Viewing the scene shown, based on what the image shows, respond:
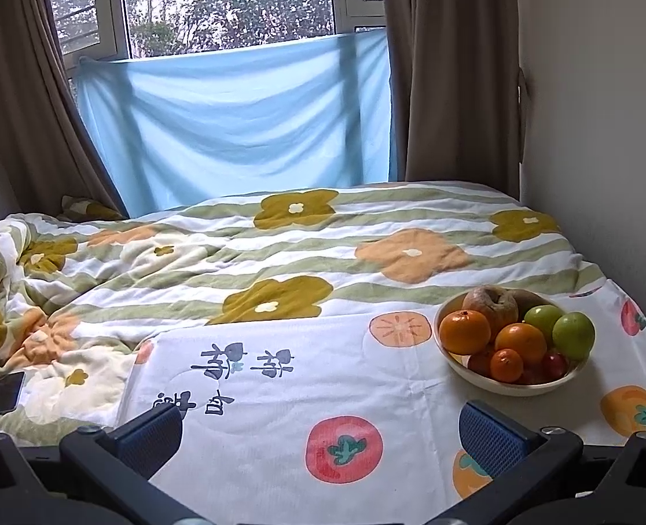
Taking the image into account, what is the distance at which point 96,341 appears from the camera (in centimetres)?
89.8

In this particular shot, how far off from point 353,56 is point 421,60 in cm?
30.1

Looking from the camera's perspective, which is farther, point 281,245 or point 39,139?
point 39,139

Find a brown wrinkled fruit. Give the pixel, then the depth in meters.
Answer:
[491, 304], 0.479 meters

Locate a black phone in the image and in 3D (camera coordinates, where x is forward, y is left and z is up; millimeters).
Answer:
[6,393], at (722, 691, -265)

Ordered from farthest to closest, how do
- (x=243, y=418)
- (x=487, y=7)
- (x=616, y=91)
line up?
1. (x=487, y=7)
2. (x=616, y=91)
3. (x=243, y=418)

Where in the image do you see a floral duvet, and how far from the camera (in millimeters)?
[270, 253], 1183 millimeters

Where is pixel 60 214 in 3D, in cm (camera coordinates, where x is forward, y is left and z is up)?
(167.3, 116.9, 24.3)

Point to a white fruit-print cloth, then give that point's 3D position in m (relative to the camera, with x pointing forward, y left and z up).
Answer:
(270, 415), at (0.440, 0.057, -0.164)

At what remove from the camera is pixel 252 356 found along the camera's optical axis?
0.532 meters

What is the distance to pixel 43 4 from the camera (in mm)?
1216

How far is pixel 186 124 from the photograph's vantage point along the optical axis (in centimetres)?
166.8

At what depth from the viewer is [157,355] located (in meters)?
0.542

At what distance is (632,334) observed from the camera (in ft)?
1.582

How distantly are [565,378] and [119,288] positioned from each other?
108.4 cm

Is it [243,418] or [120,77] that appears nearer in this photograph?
[243,418]

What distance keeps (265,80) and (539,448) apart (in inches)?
69.07

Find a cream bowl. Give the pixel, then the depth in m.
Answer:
(520, 389), 0.398 m

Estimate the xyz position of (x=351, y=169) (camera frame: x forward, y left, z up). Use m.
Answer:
(1.828, -0.122, 0.399)

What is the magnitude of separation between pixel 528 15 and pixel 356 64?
72.3 centimetres

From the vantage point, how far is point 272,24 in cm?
155.0

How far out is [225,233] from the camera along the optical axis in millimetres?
1329
